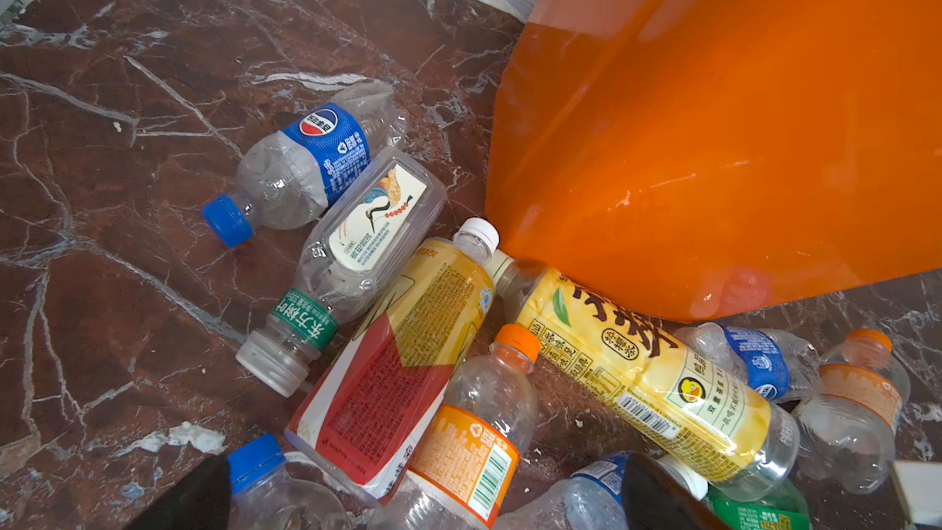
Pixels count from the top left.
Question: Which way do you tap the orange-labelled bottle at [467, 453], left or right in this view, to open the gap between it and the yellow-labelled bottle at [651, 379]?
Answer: left

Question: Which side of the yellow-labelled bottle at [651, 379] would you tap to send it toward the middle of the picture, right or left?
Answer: right

